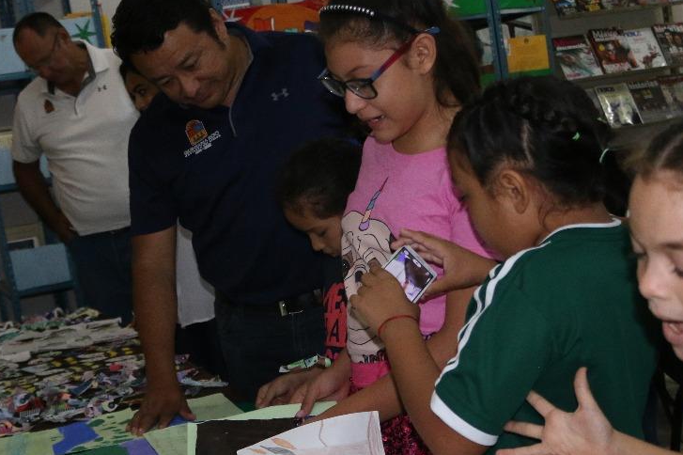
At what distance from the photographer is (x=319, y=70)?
2.58 m

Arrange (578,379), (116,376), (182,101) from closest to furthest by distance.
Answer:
(578,379)
(182,101)
(116,376)

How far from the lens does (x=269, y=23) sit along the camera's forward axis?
5253 millimetres

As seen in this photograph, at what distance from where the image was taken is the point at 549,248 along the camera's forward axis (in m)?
1.33

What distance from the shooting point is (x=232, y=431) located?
1808 mm

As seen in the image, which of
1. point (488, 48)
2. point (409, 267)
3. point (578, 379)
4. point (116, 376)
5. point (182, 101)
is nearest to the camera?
point (578, 379)

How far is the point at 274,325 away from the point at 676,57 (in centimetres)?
555

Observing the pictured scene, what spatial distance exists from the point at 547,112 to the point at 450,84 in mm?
455

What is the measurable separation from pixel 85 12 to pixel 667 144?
4758mm

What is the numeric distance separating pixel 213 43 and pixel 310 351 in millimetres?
774

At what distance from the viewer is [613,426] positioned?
140cm

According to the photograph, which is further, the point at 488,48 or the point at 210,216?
the point at 488,48

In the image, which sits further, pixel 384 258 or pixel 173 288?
pixel 173 288

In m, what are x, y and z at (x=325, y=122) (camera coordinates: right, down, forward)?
(-0.04, -0.25, 2.54)

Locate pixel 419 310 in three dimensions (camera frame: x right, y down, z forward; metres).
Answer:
(0.13, 0.13, 1.67)

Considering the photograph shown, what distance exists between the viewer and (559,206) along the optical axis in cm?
145

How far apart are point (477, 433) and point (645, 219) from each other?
373 millimetres

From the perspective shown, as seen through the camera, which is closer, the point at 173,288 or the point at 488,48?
the point at 173,288

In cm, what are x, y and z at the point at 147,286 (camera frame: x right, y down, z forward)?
(-48, 15, 255)

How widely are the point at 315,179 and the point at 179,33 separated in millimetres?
457

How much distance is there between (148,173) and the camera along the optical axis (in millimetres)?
2563

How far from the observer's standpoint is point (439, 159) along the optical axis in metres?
1.79

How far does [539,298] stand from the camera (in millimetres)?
1296
